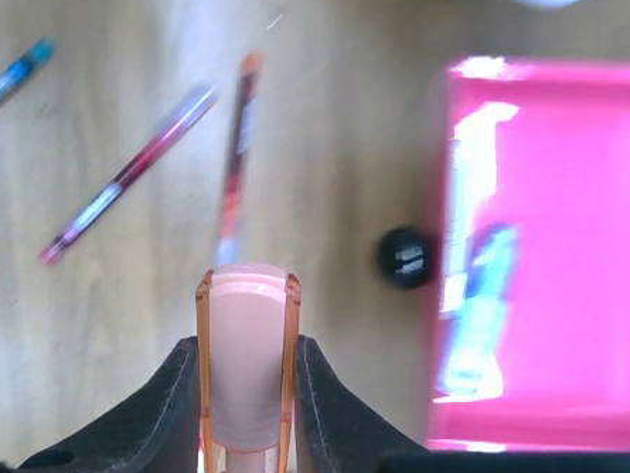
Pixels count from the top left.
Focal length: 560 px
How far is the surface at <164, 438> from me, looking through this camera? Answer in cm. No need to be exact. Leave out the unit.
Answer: 8
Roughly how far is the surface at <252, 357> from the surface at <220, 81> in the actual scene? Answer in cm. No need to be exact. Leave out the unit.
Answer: 25
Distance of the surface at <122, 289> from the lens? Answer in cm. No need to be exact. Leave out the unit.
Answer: 33
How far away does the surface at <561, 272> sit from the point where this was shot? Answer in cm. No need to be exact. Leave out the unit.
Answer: 28
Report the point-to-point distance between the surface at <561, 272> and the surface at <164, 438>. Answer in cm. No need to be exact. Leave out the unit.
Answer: 25
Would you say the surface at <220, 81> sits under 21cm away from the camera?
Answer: No.
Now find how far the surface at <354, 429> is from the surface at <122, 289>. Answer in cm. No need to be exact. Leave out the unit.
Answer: 28
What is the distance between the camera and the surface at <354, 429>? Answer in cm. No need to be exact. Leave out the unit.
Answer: 8
